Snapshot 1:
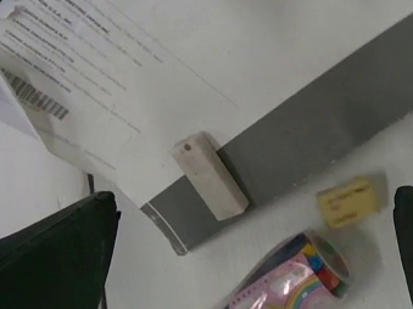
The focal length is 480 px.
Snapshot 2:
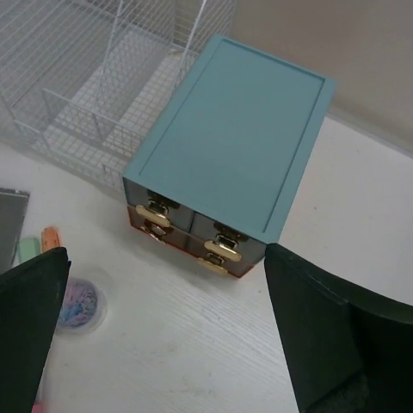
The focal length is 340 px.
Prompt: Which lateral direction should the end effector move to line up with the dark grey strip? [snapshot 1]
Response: Right

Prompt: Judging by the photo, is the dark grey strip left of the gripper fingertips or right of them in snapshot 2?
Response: Left

